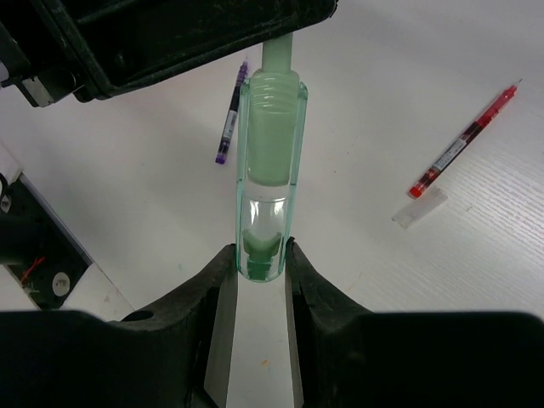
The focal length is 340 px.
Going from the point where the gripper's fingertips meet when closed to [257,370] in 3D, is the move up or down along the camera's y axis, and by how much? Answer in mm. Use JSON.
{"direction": "down", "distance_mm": 134}

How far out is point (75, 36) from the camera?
0.343 feet

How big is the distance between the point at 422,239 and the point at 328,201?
0.284 ft

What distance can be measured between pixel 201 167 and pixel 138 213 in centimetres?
9.8

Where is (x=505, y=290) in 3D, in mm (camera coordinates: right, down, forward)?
(174, 63, 249)

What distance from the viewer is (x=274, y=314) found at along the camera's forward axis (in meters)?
0.32

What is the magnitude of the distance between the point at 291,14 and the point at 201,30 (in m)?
0.03

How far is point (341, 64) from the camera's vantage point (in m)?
0.33

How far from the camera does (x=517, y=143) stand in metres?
0.26

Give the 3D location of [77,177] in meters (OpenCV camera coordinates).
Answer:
(-0.261, -0.039, 0.445)

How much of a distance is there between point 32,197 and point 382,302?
0.47 meters

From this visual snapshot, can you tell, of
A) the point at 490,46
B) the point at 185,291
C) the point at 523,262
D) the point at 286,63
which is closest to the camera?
the point at 185,291

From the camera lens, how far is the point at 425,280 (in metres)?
0.27

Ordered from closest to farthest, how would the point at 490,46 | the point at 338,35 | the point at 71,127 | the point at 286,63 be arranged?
the point at 286,63 < the point at 490,46 < the point at 338,35 < the point at 71,127

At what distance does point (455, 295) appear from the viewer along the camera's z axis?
261mm

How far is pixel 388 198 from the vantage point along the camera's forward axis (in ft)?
0.95

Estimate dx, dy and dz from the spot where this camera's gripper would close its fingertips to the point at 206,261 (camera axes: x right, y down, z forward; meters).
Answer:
(-0.065, 0.038, 0.202)

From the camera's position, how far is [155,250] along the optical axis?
14.92 inches

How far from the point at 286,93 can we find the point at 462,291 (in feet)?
0.73

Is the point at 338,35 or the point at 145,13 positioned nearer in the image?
the point at 145,13

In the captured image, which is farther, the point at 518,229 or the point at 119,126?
the point at 119,126

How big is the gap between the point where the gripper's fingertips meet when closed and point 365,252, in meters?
0.17

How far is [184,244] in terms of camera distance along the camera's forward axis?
1.196ft

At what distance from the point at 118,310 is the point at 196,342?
36.9cm

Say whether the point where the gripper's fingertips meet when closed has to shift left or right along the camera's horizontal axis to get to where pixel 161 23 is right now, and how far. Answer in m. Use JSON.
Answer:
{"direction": "left", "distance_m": 0.032}

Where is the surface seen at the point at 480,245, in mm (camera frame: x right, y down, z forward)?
(162, 30, 260)
